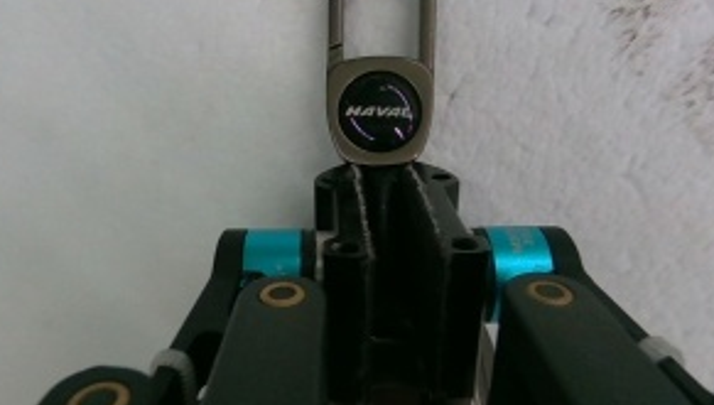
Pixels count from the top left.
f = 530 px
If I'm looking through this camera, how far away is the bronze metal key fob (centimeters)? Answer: Roughly 9 cm.
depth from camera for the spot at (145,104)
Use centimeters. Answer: Roughly 11 cm.
